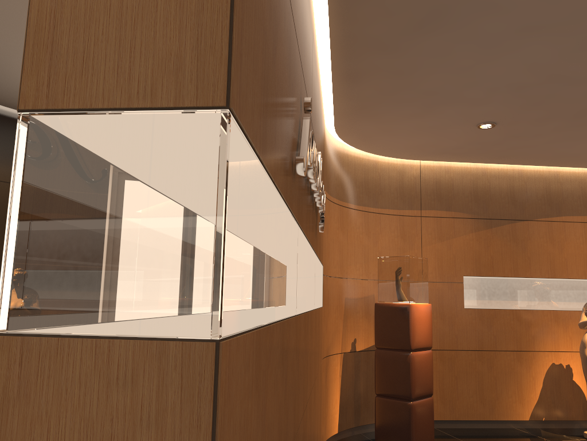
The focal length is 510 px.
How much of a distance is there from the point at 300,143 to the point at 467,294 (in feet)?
15.8

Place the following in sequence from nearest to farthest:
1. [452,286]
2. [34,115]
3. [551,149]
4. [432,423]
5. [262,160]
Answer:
[34,115] < [262,160] < [432,423] < [551,149] < [452,286]

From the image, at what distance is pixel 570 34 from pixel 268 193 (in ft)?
9.95

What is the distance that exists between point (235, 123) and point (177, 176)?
16 centimetres

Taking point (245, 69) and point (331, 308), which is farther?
point (331, 308)

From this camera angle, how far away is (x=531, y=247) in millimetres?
6599

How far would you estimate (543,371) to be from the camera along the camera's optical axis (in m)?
6.37

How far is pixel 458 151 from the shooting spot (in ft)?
20.1

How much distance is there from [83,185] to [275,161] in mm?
672

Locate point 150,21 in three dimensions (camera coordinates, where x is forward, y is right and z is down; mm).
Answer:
(942, -265, -368)

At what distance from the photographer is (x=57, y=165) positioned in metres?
0.92

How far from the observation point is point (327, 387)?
17.3 ft

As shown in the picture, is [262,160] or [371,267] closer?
[262,160]

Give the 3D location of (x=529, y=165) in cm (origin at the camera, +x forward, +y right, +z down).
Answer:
(667, 310, -72)

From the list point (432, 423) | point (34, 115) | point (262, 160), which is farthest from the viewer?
point (432, 423)

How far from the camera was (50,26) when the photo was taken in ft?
3.15

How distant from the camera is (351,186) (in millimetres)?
6103

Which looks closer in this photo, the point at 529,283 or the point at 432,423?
the point at 432,423

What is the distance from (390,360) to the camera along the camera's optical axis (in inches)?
210

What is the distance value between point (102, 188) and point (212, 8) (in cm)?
38

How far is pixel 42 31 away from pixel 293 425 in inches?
66.9

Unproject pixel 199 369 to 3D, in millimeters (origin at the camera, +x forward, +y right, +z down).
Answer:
(835, -155, 244)

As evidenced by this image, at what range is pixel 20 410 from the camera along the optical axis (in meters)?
0.85
